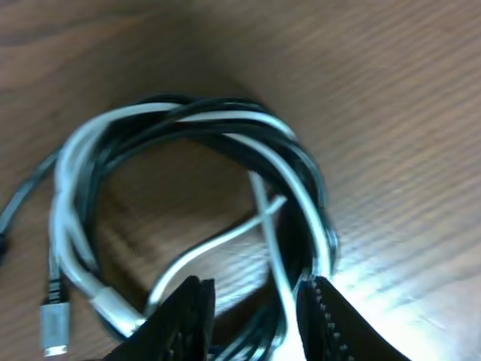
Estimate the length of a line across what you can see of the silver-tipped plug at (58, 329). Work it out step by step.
Actual span ≈ 1.2 cm
Edges: (40, 329), (69, 329)
Span in the image = 69 - 40 = 29 px
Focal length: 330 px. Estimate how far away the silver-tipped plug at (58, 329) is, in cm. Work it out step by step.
Depth = focal length × actual span / span in the image = 330 × 1.2 / 29 = 13.7 cm
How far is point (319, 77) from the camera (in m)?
0.143
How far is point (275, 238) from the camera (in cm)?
14.4
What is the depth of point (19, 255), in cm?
14.4
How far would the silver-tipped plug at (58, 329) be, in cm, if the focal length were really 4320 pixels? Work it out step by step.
Depth = focal length × actual span / span in the image = 4320 × 1.2 / 29 = 178.8 cm
